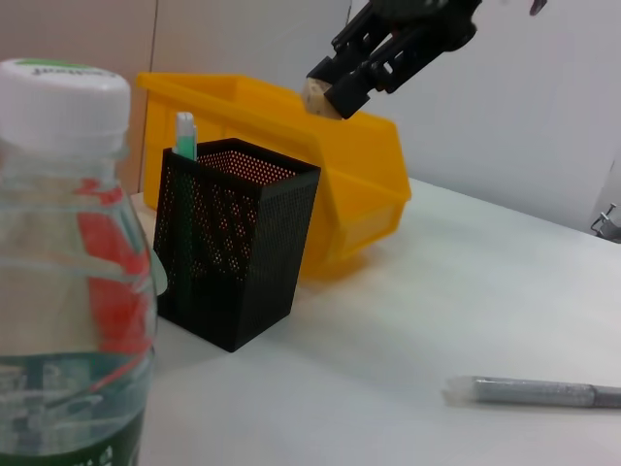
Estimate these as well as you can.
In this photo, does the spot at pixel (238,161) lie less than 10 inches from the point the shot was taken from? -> Nope.
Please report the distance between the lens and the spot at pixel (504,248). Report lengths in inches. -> Approximately 25.6 inches.
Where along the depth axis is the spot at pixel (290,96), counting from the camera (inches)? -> Approximately 22.8 inches.
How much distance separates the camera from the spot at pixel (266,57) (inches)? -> Approximately 27.7 inches.
